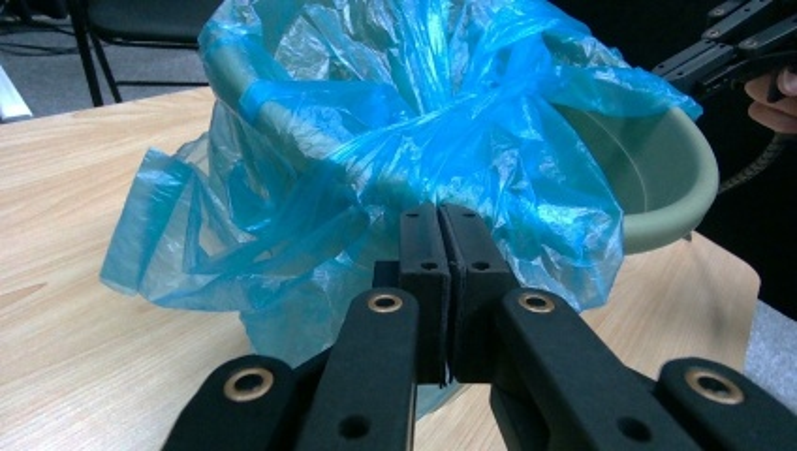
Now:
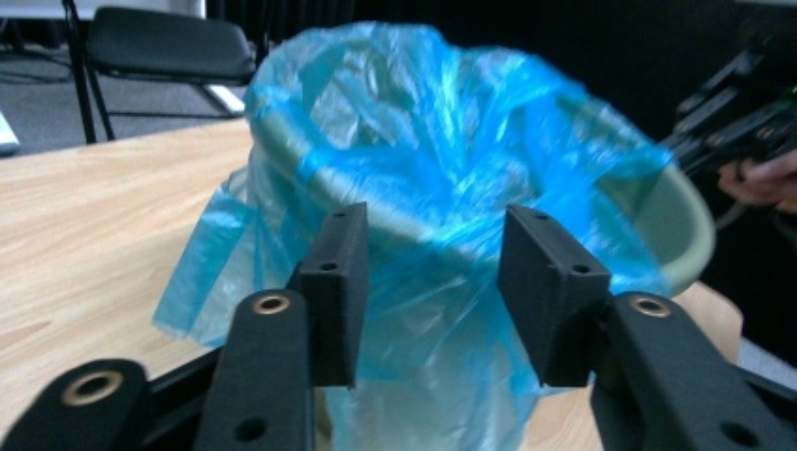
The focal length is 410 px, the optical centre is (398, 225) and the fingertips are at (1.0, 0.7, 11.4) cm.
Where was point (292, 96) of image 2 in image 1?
[250, 32]
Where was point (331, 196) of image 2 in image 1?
[272, 130]
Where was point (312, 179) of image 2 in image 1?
[258, 115]
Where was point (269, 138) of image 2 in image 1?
[220, 76]
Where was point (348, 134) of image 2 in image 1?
[318, 74]
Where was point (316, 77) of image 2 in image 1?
[281, 13]
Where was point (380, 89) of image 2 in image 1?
[356, 28]
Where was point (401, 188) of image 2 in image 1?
[347, 119]
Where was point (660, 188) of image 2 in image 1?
[661, 130]
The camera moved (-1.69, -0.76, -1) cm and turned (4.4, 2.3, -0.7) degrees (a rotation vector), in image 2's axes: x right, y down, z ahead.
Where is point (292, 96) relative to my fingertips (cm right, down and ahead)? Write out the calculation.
In image 1: (250, 32)
Lens distortion: small
Corrected for the turn = (250, 32) rotated by (-4.4, -2.3, 0.7) degrees = (238, 65)
Shift in x = 238 - 292 = -54 px
Pixels from centre = 238 - 398 = -160 px
Depth = (focal length * move right - pixels from centre * move ahead) / shift = (410 * (-1.69) - (-160) * (-1)) / (-54) = (-692.9 - 160) / (-54) = -852.9 / (-54) = 15.8 cm
Right of the camera = (x - centre x) * depth / focal length = (292 - 398) * 15.8 / 410 = -4.1 cm
Down from the camera = (y - centre y) * depth / focal length = (96 - 225) * 15.8 / 410 = -5.0 cm
From the fingertips = (right, down, depth) - fingertips = (-4.1, -5.0, 15.8) - (1.0, 0.7, 11.4) = (-5.1, -5.7, 4.4) cm
Is that point where the fingertips would close? no
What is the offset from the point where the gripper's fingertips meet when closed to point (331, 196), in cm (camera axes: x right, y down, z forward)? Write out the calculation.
In image 1: (272, 130)
Lens distortion: small
Corrected for the turn = (272, 130) rotated by (-4.4, -2.3, 0.7) degrees = (257, 160)
Shift in x = 257 - 331 = -74 px
Pixels from centre = 257 - 398 = -141 px
Depth = (focal length * move right - pixels from centre * move ahead) / shift = (410 * (-1.69) - (-141) * (-1)) / (-74) = (-692.9 - 141) / (-74) = -833.9 / (-74) = 11.3 cm
Right of the camera = (x - centre x) * depth / focal length = (331 - 398) * 11.3 / 410 = -1.8 cm
Down from the camera = (y - centre y) * depth / focal length = (196 - 225) * 11.3 / 410 = -0.8 cm
From the fingertips = (right, down, depth) - fingertips = (-1.8, -0.8, 11.3) - (1.0, 0.7, 11.4) = (-2.8, -1.5, -0.1) cm
Is that point where the fingertips would close? maybe
